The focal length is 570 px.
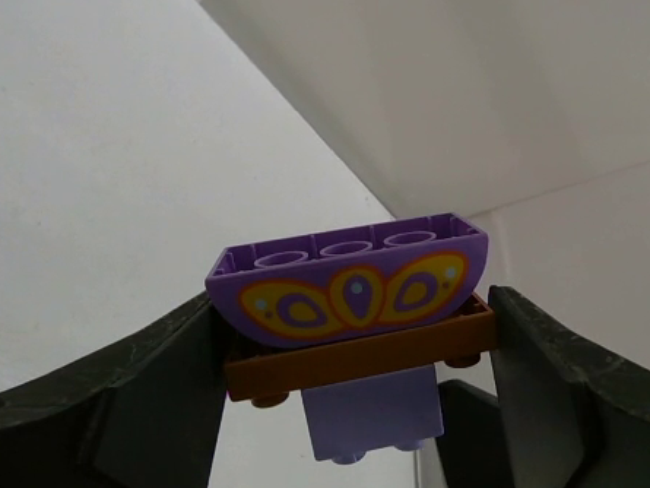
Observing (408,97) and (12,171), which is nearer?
(12,171)

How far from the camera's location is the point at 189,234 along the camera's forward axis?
48.9 centimetres

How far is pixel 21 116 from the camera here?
1.254 ft

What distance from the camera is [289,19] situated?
643 millimetres

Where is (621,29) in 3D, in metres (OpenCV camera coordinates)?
(0.342, -0.247, 0.622)

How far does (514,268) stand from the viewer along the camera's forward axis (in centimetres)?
87.4

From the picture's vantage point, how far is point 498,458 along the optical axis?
181 mm

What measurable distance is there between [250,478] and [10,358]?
217mm

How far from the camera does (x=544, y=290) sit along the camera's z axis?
830 mm

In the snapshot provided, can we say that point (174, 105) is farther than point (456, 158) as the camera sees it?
No

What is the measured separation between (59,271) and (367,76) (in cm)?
45.8

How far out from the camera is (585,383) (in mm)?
79

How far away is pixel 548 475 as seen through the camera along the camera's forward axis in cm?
9.0

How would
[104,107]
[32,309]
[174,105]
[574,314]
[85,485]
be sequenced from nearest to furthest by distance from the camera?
1. [85,485]
2. [32,309]
3. [104,107]
4. [174,105]
5. [574,314]

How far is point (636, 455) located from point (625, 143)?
0.85 metres

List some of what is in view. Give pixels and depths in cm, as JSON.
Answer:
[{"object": "brown plate", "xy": [349, 371], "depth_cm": 12.8}, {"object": "lavender brick", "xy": [373, 418], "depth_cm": 13.8}]

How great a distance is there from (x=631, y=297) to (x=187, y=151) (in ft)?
2.01

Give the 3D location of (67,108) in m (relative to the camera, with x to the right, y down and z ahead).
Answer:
(-0.179, -0.095, 0.415)
